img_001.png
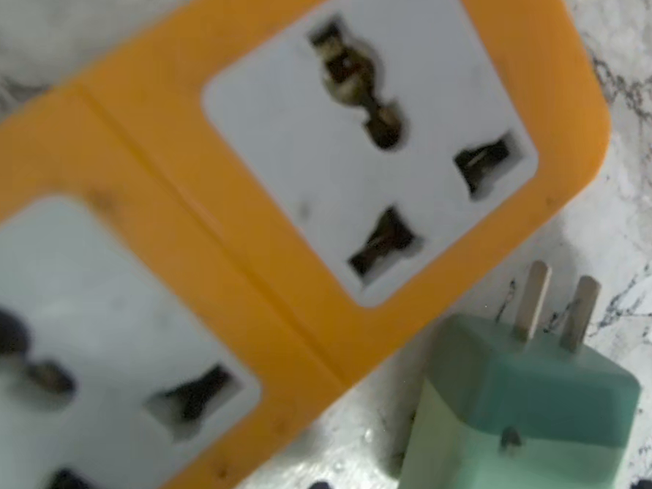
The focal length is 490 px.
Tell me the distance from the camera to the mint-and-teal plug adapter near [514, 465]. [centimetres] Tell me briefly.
Estimated at 8.7 centimeters.
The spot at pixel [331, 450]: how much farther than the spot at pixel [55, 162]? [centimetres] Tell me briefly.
Close to 5.1 centimeters.
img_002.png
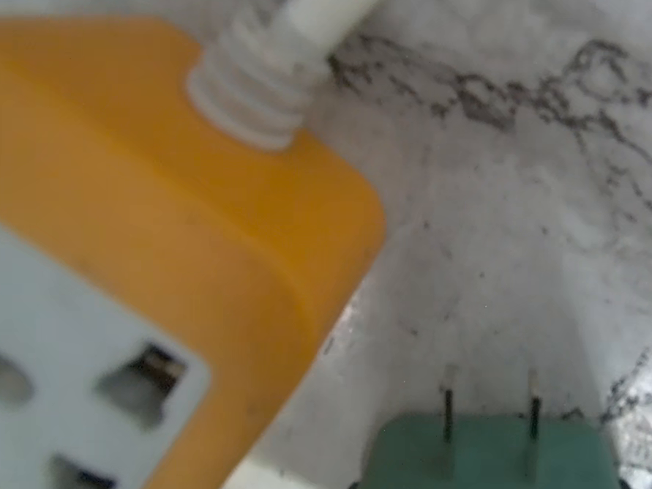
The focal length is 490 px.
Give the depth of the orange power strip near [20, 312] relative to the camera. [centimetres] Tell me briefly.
It's roughly 6.1 centimeters from the lens.
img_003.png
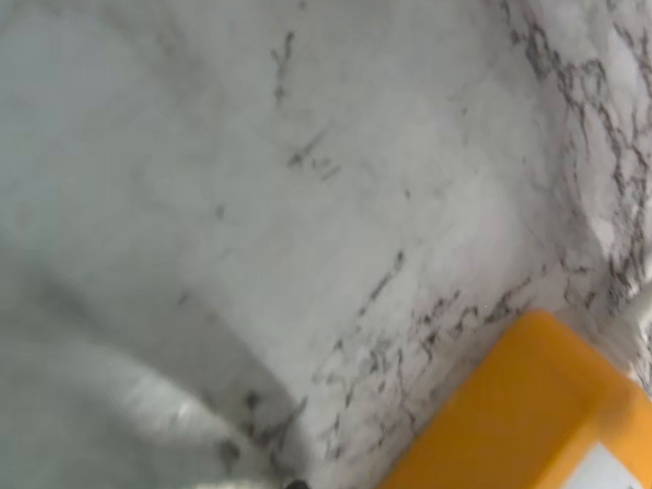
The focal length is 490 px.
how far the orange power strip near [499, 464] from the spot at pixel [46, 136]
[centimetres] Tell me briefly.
I get 9.2 centimeters.
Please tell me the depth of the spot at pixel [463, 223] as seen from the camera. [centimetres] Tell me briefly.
Around 9.8 centimeters.
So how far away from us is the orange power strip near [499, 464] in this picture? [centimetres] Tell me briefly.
Its depth is about 9.8 centimeters.
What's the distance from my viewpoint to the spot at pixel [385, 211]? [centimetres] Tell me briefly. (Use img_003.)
9.2 centimeters or so.
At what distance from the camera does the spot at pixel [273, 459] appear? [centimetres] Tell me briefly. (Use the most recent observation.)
10.5 centimeters.
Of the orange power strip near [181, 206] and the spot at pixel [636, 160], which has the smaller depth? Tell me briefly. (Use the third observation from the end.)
The closer one is the orange power strip near [181, 206].
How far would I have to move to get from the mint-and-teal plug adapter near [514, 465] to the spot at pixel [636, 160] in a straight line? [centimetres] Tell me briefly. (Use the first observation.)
That's roughly 7.1 centimeters.
